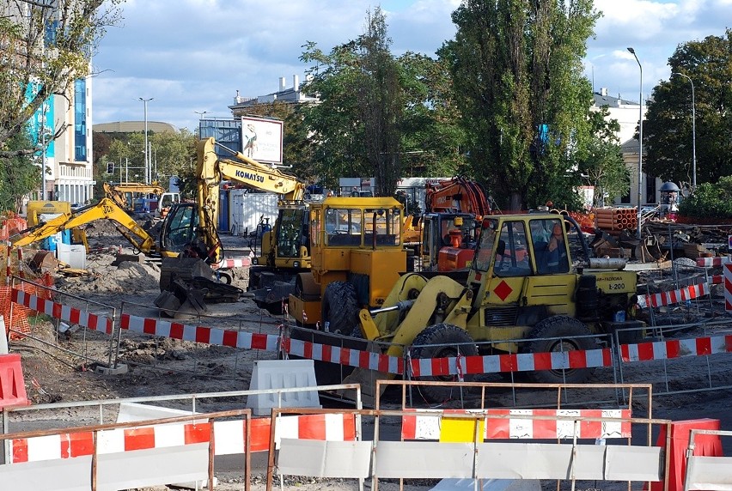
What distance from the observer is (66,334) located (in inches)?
675

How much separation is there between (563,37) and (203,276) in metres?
19.0

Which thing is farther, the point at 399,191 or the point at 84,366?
the point at 399,191

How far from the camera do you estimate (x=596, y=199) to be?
60.4 metres

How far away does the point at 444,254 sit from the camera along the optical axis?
713 inches

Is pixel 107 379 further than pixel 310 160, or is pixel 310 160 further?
pixel 310 160

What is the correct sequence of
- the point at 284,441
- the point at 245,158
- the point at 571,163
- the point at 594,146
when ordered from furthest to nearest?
the point at 594,146 → the point at 571,163 → the point at 245,158 → the point at 284,441

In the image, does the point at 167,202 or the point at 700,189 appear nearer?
the point at 700,189

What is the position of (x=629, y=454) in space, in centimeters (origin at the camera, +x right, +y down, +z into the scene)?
(184, 146, 668)

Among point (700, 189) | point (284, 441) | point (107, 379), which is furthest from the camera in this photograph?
point (700, 189)

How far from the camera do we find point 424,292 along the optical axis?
12.8 meters

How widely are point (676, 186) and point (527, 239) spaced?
164 feet

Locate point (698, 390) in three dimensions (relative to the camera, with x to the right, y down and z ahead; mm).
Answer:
(4224, 1852, 12148)

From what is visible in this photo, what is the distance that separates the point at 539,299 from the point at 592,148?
39.7m

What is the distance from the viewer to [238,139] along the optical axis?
215ft

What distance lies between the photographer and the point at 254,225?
56125 millimetres

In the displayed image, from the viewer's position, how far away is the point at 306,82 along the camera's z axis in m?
54.2

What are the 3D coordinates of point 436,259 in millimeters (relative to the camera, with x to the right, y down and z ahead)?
(1482, 300, 20219)

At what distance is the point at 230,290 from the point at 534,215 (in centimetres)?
1177

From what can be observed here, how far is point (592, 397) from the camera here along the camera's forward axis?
1262 centimetres

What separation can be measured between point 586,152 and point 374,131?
1112 cm

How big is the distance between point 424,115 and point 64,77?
35.5 metres

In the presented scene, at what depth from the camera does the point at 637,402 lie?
1215 cm
